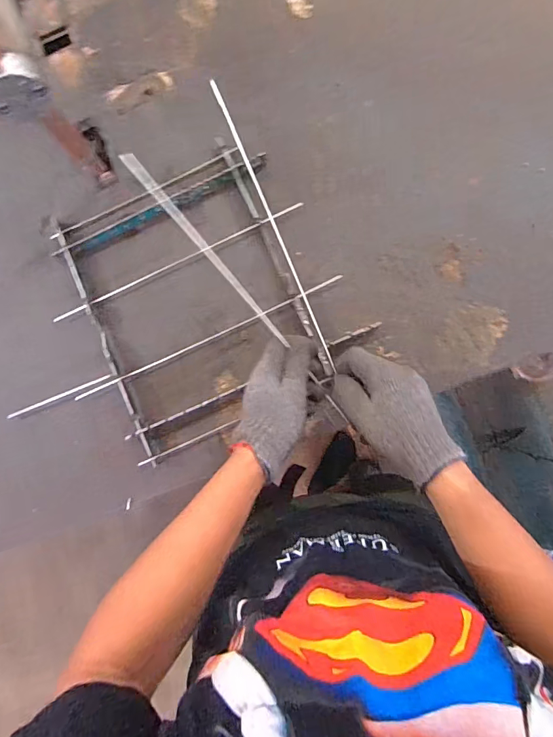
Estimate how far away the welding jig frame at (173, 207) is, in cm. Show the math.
Endpoints: (119, 155), (238, 402)
Physical size ~ 37.2 cm
Size in pixels = sqrt((238 - 119)**2 + (402 - 155)**2) = 274 px
Focal length ~ 430 px
Distance = focal length * physical size / size in pixels = 430 * 37.2 / 274 = 58.4 cm
